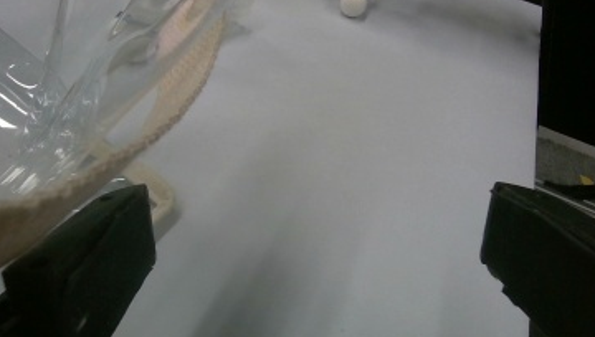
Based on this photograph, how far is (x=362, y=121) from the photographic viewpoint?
9.82 inches

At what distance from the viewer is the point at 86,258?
58 millimetres

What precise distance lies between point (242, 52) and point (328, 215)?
15.9cm

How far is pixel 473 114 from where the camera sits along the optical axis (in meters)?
0.282

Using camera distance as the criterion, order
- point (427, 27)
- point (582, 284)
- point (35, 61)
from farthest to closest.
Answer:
point (427, 27), point (35, 61), point (582, 284)

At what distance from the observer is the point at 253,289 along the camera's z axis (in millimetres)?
152

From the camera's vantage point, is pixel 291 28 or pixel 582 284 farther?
pixel 291 28

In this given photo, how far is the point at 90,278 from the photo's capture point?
59 mm

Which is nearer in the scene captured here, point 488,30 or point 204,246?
point 204,246

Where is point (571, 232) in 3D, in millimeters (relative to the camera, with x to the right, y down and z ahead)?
(52, 12, 70)

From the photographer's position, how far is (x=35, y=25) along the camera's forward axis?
0.256 m

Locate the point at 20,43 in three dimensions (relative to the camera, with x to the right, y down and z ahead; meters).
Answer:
(-0.191, -0.086, 0.238)

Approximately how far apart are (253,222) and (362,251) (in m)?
0.056

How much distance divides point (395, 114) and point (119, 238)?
22.7cm

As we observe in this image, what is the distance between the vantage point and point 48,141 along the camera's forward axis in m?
0.182

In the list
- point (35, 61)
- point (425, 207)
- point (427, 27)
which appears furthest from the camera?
point (427, 27)

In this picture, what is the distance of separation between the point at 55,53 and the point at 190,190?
0.496ft

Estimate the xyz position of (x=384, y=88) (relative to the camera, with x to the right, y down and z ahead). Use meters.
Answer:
(0.067, -0.062, 0.283)

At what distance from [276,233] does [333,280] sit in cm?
3.4

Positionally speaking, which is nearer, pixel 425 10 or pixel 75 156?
pixel 75 156

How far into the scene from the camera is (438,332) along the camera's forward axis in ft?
0.512

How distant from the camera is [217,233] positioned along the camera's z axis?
16.7 cm

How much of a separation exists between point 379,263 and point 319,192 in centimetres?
4.9
